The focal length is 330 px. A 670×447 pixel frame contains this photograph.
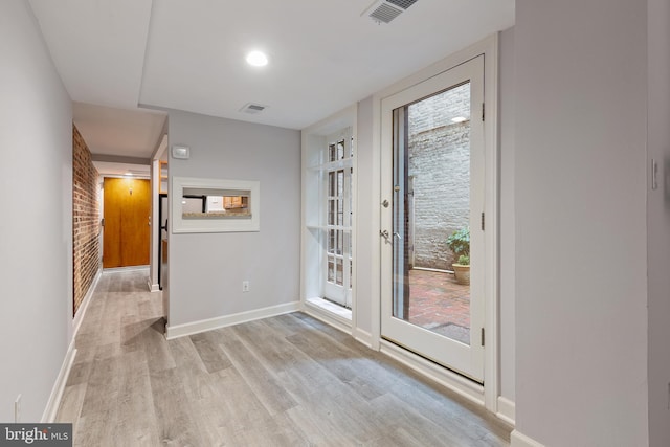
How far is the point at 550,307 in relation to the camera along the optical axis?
146 cm

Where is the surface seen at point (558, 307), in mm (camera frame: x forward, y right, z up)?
(1435, 985, -369)

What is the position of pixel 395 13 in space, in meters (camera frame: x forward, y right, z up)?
(1.72, 0.32, 1.11)

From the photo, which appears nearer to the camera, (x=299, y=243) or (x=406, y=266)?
(x=406, y=266)

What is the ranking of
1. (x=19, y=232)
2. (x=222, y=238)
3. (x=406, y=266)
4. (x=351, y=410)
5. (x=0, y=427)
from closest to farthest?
(x=0, y=427)
(x=19, y=232)
(x=351, y=410)
(x=406, y=266)
(x=222, y=238)

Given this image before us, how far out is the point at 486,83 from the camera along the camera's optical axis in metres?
2.01

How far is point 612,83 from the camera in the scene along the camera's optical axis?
1.26 metres

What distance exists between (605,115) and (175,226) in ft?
11.0

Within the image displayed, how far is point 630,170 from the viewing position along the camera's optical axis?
4.00ft

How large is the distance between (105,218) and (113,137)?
142 inches

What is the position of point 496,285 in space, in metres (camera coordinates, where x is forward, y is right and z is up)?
(1.97, 0.98, -0.37)

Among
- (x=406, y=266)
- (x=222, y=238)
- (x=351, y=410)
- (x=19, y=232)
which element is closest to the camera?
(x=19, y=232)

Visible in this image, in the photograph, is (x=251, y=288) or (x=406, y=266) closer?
(x=406, y=266)

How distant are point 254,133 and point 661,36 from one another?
3.31 metres

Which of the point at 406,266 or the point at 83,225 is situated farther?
the point at 83,225

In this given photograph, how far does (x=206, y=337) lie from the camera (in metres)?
3.24

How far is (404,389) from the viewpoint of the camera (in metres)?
2.23

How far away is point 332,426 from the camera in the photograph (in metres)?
1.86

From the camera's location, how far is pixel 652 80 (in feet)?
4.03

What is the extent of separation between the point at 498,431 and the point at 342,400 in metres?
0.91

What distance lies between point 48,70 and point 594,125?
2.95m

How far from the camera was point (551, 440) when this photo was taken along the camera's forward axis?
4.81 ft

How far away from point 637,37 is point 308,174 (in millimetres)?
3125
